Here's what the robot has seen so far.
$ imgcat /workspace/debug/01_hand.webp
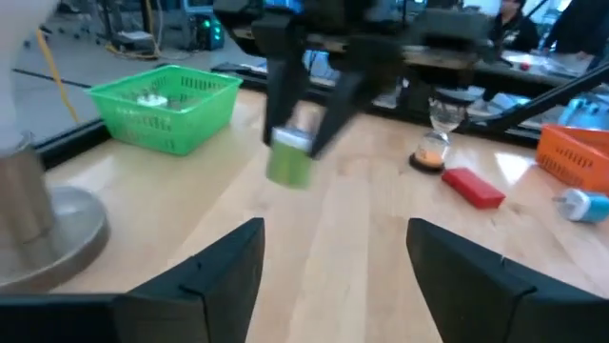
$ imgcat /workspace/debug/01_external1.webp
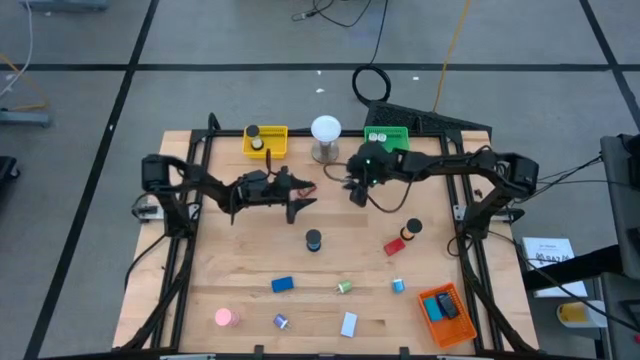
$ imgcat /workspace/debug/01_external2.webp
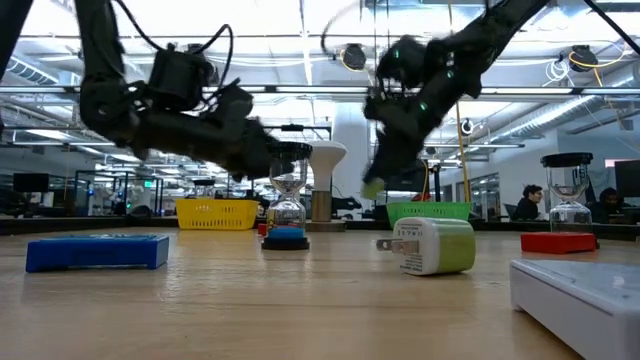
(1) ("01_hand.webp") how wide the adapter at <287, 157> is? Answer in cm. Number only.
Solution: 2.8
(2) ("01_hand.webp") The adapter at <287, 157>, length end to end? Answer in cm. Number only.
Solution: 4.0
